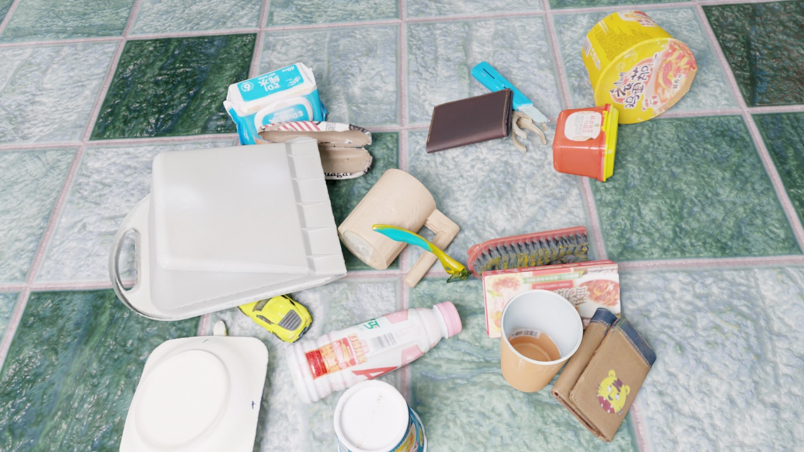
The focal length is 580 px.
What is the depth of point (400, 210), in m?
0.689
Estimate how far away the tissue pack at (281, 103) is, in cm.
84.9
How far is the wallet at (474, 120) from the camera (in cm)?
83.0
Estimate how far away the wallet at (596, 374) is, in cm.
61.7
